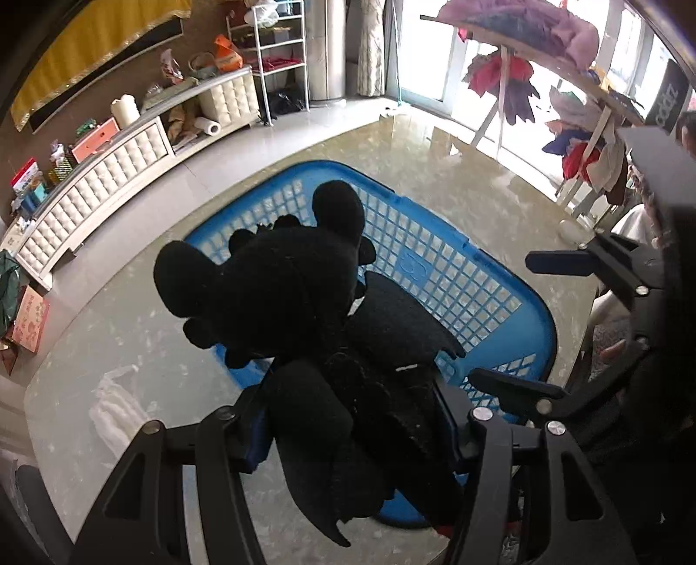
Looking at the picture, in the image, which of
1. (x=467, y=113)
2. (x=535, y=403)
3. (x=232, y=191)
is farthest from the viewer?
(x=467, y=113)

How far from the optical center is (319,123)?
4.514 ft

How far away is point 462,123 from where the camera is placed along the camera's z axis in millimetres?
1446

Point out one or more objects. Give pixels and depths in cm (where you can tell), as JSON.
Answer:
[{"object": "black plush toy", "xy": [305, 313], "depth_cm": 9.6}, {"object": "blue mesh basket", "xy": [457, 278]}, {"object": "clothes rack", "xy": [545, 62]}, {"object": "folded white cloth", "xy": [118, 409]}]

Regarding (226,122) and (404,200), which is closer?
(404,200)

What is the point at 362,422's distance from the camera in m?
0.08

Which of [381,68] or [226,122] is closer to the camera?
[226,122]

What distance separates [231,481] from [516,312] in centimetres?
20.5

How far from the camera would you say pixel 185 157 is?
1.14 metres

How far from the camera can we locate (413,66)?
1.34m

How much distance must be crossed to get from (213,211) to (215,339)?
1.167 feet

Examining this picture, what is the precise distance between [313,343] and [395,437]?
4.5cm

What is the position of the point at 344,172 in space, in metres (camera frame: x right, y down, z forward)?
(-0.006, -0.108, 0.227)

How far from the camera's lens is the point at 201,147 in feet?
3.86

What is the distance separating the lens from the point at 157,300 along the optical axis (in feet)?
0.97

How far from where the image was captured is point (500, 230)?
377 millimetres

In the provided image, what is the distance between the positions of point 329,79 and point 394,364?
1909 mm

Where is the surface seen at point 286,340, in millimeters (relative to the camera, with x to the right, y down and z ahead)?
(-24, 19, 97)
